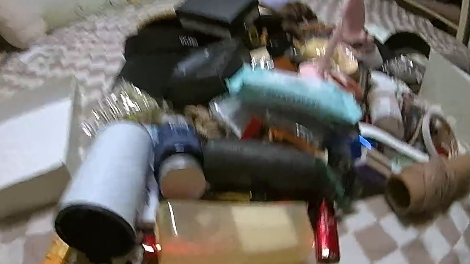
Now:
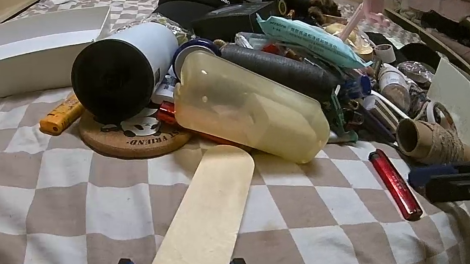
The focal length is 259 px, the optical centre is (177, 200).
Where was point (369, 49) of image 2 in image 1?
[354, 63]
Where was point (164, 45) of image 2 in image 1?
[135, 168]
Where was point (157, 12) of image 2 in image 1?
[124, 75]
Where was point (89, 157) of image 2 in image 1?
out of view
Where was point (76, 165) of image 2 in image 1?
out of view
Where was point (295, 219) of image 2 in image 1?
out of view
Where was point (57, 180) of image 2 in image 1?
out of view
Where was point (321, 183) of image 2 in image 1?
out of view
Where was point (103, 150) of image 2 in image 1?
out of view
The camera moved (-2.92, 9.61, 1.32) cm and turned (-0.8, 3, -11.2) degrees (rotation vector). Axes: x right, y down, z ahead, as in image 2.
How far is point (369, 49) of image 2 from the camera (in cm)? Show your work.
Match in image 1: (354, 63)
Lens distortion: too large to triangulate
Depth by eye ≈ 29.3 cm
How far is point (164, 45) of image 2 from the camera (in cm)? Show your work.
Match in image 1: (135, 168)
Lens distortion: too large to triangulate
Depth by eye ≈ 19.8 cm
